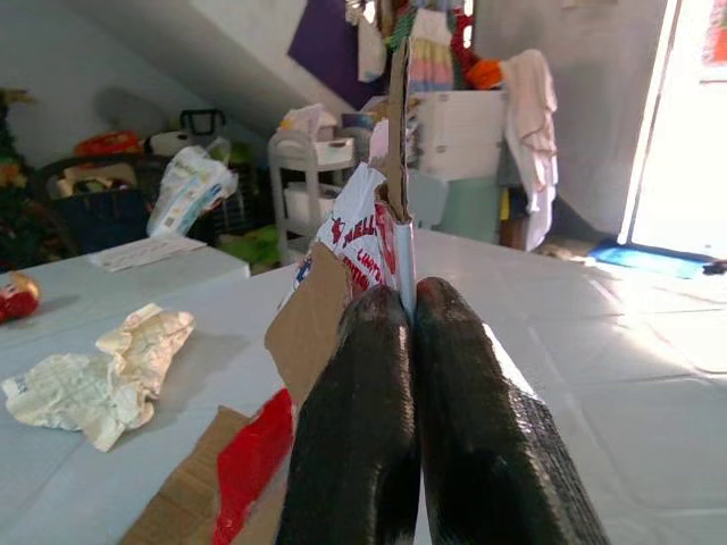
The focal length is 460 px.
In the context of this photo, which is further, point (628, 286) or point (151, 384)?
point (628, 286)

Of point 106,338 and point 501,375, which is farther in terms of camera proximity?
point 106,338

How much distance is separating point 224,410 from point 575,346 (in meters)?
0.315

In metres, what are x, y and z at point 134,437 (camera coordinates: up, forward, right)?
(-0.114, 0.307, -0.154)

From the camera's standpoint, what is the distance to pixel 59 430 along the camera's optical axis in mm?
314

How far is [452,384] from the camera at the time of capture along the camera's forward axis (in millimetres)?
66

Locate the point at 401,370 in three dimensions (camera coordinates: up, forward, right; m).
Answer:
(-0.015, 0.066, 0.005)

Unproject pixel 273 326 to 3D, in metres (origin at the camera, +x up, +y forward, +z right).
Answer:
(-0.023, 0.177, -0.035)

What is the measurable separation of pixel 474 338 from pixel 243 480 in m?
0.201

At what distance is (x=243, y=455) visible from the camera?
23.1cm

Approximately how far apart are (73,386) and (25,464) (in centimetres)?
6.0

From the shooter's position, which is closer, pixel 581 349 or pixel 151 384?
pixel 151 384

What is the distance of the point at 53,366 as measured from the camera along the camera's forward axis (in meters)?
0.356

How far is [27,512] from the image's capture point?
254 mm

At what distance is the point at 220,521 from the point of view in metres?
0.215

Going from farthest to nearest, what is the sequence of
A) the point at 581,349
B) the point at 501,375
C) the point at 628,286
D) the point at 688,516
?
the point at 628,286 > the point at 581,349 > the point at 688,516 > the point at 501,375

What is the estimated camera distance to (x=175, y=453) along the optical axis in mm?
294

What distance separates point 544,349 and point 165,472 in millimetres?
325

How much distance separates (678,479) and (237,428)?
0.882ft

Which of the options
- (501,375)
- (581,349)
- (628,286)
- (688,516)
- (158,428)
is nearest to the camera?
(501,375)

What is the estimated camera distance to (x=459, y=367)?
67mm

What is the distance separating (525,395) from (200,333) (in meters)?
0.421

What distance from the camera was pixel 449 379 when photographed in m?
0.066
